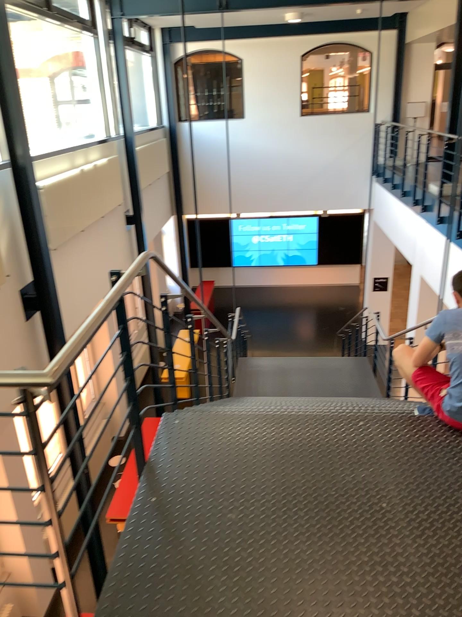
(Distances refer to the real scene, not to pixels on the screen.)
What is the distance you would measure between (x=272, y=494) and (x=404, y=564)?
1.95 feet

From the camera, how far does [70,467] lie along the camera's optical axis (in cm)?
180

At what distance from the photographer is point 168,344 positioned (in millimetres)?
3438

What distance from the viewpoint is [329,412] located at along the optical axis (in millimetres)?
2883

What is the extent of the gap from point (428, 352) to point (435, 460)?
0.58m

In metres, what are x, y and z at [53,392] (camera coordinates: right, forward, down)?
(-0.56, 1.61, 0.29)

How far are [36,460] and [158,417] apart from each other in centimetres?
148

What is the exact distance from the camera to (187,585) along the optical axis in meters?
1.82

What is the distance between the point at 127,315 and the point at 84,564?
1.08m

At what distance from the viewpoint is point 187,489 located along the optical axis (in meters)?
2.28

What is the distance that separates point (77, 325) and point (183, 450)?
0.97m

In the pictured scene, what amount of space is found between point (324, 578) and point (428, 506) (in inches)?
22.9

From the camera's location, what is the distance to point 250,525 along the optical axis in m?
2.07

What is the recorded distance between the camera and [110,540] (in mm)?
2029

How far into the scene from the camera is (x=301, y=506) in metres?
2.16

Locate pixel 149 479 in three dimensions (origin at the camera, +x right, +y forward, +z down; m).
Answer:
(-0.37, 2.36, 0.82)

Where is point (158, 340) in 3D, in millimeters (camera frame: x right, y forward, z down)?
(-452, 3250, 242)

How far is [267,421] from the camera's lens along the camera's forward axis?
108 inches
